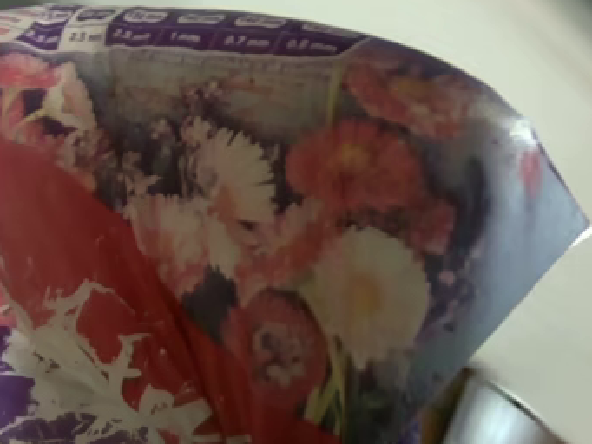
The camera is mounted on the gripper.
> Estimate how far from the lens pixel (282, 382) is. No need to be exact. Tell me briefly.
Somewhere near 77 mm.
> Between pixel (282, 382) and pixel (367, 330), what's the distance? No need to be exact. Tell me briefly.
Around 14 mm.
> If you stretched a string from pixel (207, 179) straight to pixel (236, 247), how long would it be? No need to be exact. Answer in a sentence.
That's roughly 11 mm.
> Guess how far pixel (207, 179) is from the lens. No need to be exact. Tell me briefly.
83 mm.
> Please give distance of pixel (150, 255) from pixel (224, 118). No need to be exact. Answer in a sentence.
The distance is about 23 mm.
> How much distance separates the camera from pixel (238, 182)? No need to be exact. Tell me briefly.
Roughly 82 mm.
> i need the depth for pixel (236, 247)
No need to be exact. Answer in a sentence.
I'd estimate 82 mm.
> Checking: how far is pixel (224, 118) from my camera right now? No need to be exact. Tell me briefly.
84 mm from the camera.
